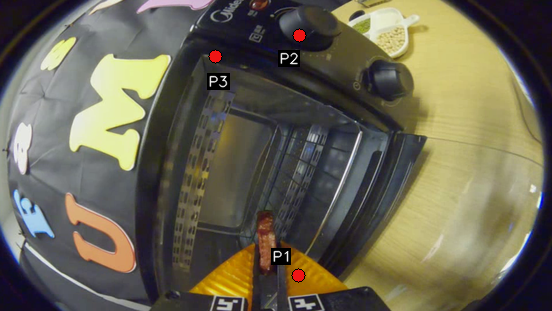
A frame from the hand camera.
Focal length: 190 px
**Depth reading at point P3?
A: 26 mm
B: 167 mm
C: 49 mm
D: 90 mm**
D: 90 mm

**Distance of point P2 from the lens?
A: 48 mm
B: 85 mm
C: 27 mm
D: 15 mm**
B: 85 mm

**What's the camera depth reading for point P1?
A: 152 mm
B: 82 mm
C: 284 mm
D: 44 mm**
B: 82 mm

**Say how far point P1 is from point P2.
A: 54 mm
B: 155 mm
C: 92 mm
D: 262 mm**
B: 155 mm

